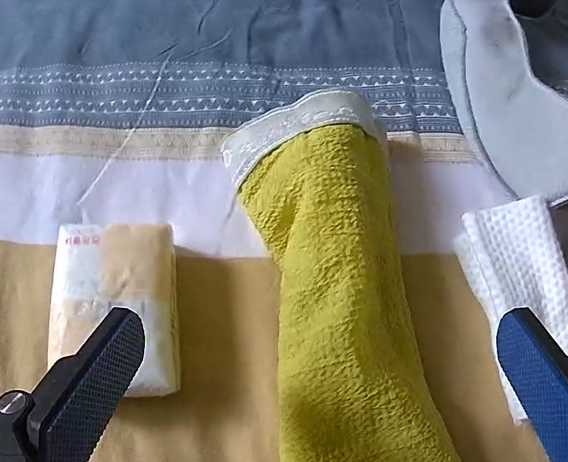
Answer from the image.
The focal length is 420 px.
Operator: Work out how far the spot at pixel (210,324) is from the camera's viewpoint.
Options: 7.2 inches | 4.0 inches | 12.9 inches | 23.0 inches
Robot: 7.2 inches
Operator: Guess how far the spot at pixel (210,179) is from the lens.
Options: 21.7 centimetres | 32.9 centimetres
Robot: 21.7 centimetres
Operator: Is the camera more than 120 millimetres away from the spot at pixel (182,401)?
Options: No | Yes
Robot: Yes
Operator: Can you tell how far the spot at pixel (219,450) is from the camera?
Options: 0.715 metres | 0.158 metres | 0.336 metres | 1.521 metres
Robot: 0.158 metres
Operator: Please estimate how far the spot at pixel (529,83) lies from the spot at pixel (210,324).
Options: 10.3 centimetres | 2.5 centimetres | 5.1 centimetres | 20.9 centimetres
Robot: 20.9 centimetres
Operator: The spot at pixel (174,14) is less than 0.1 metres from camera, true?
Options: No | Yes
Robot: No
